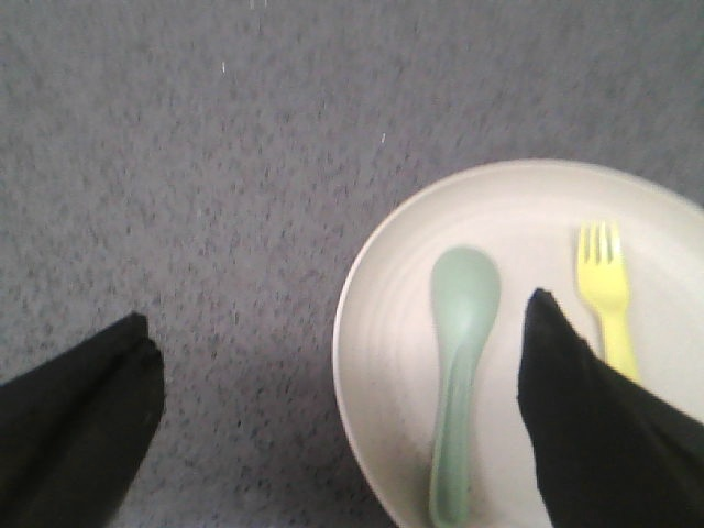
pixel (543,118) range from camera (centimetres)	35.9
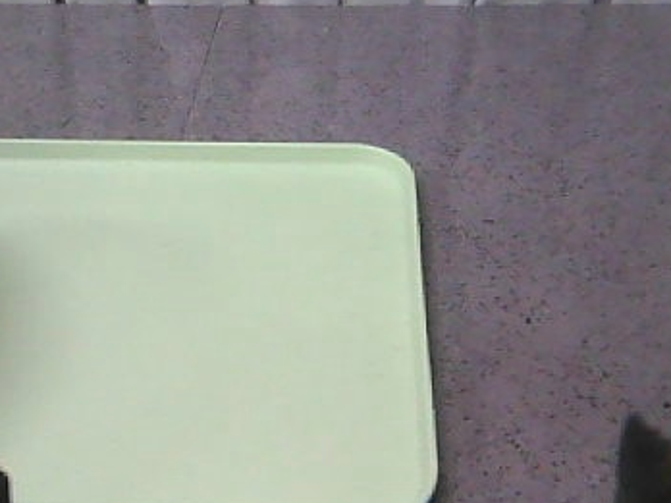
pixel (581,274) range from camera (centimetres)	46.8
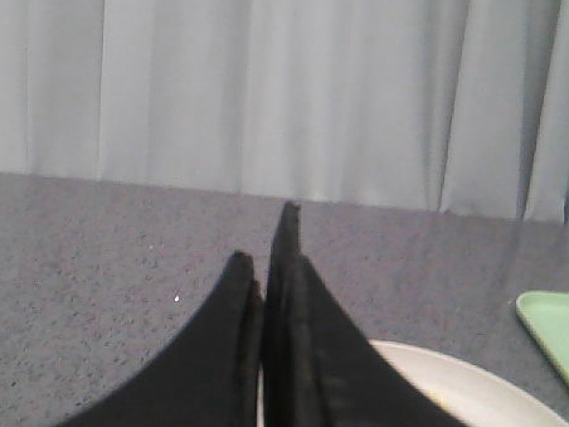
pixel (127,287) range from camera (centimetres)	55.0
